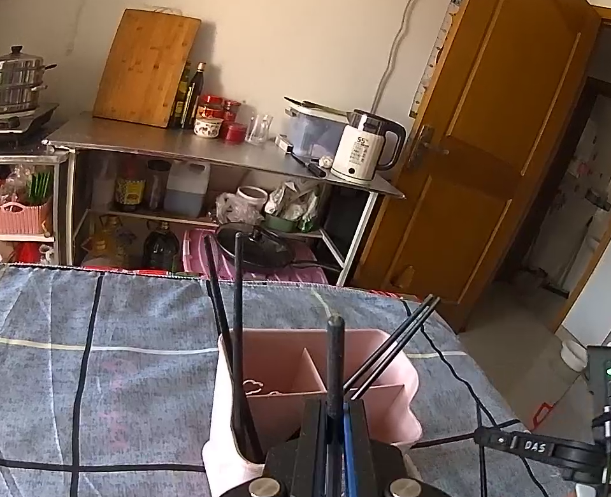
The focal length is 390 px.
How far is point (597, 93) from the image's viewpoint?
244.2 centimetres

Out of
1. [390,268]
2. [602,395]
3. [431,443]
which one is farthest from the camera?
[390,268]

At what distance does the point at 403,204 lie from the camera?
5.025ft

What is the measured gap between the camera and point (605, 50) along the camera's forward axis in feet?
7.081

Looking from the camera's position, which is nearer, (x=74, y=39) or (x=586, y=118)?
(x=74, y=39)

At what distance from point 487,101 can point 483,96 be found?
0.032 meters

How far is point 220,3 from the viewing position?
50.86 inches

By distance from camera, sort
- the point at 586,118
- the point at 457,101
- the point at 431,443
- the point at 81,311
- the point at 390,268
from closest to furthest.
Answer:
1. the point at 431,443
2. the point at 81,311
3. the point at 457,101
4. the point at 390,268
5. the point at 586,118

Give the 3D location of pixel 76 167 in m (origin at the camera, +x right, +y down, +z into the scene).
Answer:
(-0.698, -0.271, 1.040)

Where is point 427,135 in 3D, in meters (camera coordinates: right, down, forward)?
(0.452, -0.443, 1.409)

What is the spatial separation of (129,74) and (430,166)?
1.215 metres

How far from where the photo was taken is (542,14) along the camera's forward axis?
1.228 metres

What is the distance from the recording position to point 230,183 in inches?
63.87

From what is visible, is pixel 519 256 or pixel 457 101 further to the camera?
pixel 519 256

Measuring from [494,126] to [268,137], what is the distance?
94.3 centimetres

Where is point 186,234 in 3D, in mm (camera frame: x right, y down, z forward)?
(-473, -65, 1514)

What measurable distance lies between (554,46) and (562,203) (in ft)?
7.181

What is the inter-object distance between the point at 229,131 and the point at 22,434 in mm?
1323

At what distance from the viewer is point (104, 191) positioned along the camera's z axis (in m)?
1.344

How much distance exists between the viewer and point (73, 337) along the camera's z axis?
15.30 inches

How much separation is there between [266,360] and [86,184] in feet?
4.267

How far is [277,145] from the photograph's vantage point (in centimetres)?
155.3

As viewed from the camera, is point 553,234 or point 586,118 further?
point 553,234
